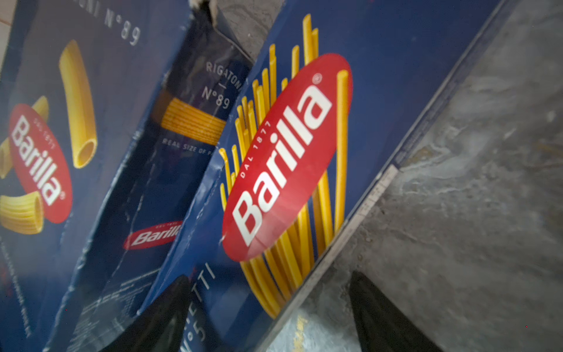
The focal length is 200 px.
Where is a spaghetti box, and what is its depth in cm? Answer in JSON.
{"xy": [356, 75], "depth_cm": 6.3}
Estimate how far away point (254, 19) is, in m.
0.13
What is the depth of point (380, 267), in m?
0.09
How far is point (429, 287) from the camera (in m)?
0.09
